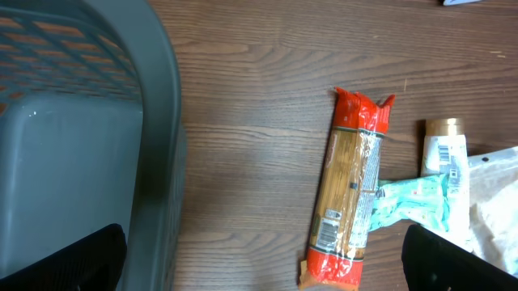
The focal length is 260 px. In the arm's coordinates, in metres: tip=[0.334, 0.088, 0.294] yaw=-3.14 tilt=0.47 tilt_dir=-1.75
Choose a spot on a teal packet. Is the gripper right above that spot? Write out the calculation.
Teal packet: pixel (410, 199)
Going straight down, the gripper lands at: (240, 169)
Offset right in the picture ≈ 0.250 m
Offset up in the picture ≈ -0.040 m
Picture right, in the arm's axes = (cos(yaw), sin(yaw)) = (cos(-3.14), sin(-3.14)) = (-1.000, -0.002)
Picture up, in the arm's axes = (-sin(yaw), cos(yaw)) = (0.002, -1.000)
Move = offset right × picture right + offset up × picture up = 0.250 × (-1.000, -0.002) + (-0.040) × (0.002, -1.000) = (-0.250, 0.040) m
Target = tip + move = (0.334, 0.088) + (-0.250, 0.040) = (0.084, 0.128) m
Length of the move = √((-0.250)² + 0.040²) = 0.253 m
Lined up (within 0.02 m)? 0.253 ≥ 0.02, so no
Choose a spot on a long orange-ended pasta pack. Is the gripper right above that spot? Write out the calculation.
Long orange-ended pasta pack: pixel (332, 267)
Going straight down, the gripper lands at: (240, 169)
Offset right in the picture ≈ 0.133 m
Offset up in the picture ≈ -0.138 m
Picture right, in the arm's axes = (cos(yaw), sin(yaw)) = (cos(-3.14), sin(-3.14)) = (-1.000, -0.002)
Picture up, in the arm's axes = (-sin(yaw), cos(yaw)) = (0.002, -1.000)
Move = offset right × picture right + offset up × picture up = 0.133 × (-1.000, -0.002) + (-0.138) × (0.002, -1.000) = (-0.133, 0.138) m
Target = tip + move = (0.334, 0.088) + (-0.133, 0.138) = (0.201, 0.226) m
Length of the move = √((-0.133)² + 0.138²) = 0.192 m
Lined up (within 0.02 m)? 0.192 ≥ 0.02, so no
